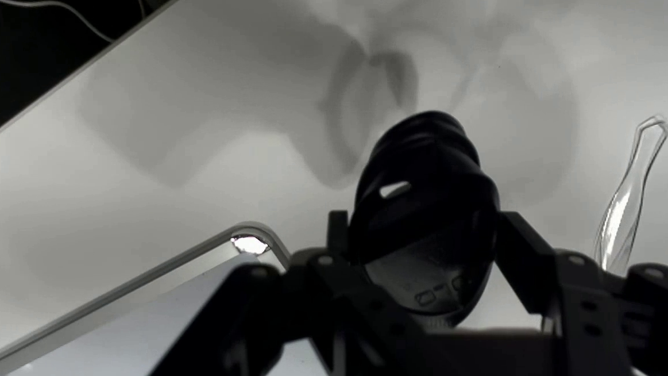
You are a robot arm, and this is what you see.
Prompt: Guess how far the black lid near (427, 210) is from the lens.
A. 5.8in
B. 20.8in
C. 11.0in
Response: A

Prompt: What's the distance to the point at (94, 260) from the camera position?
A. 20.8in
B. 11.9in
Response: B

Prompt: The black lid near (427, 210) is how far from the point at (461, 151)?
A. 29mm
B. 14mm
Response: A

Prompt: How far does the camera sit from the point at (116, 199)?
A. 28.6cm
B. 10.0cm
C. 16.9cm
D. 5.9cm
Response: A

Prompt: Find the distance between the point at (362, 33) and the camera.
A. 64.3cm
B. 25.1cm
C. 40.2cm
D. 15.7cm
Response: B

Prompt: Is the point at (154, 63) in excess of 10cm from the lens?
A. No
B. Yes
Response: B

